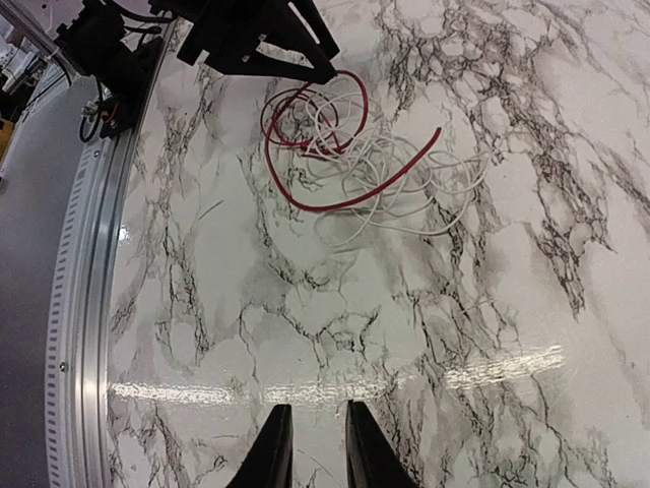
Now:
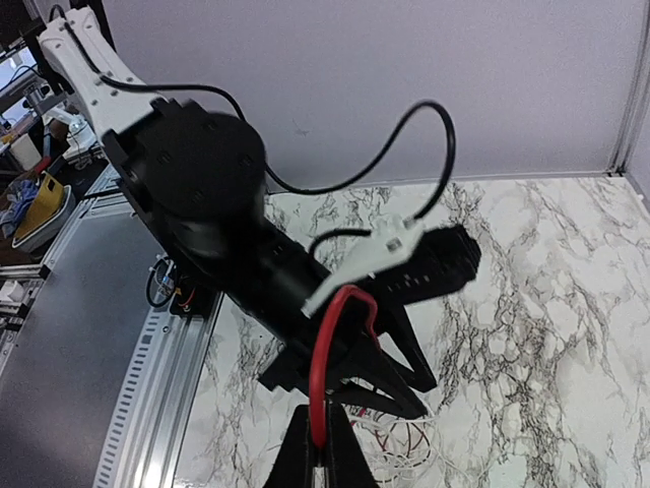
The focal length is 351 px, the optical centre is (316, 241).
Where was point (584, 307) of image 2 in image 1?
[549, 14]
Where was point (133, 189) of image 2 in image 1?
moved
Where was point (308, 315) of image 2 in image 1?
out of view
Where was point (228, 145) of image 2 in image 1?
moved
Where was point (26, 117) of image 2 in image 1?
out of view
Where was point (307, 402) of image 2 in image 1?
[237, 151]
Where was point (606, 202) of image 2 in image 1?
out of view
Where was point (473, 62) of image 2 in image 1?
out of view
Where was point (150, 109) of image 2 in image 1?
out of view
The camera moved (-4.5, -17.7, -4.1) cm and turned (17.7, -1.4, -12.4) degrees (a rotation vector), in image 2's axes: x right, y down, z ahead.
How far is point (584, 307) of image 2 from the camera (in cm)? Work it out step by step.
In image 1: (549, 14)
Lens distortion: too large to triangulate
Depth by eye ≈ 34.9 cm
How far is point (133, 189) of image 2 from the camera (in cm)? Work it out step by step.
In image 1: it moved, so can't triangulate
Depth by eye ≈ 21.6 cm
